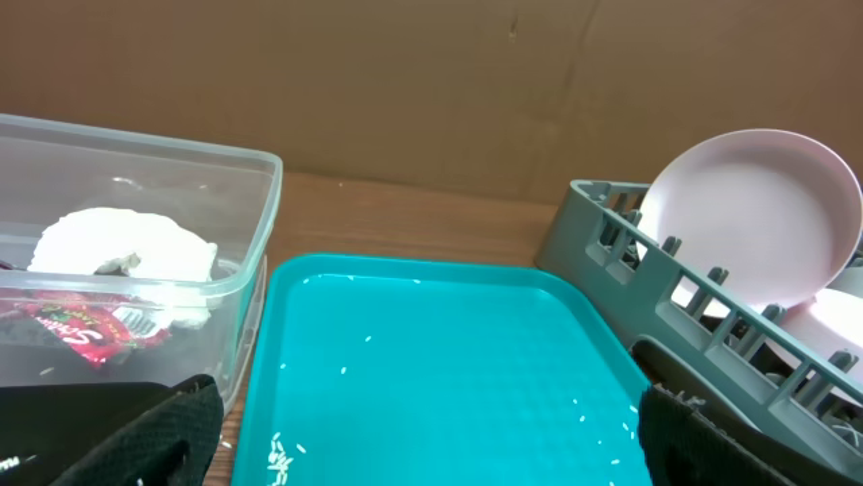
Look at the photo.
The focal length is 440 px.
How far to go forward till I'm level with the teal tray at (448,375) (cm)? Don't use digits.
Eighteen centimetres
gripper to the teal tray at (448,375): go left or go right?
Right
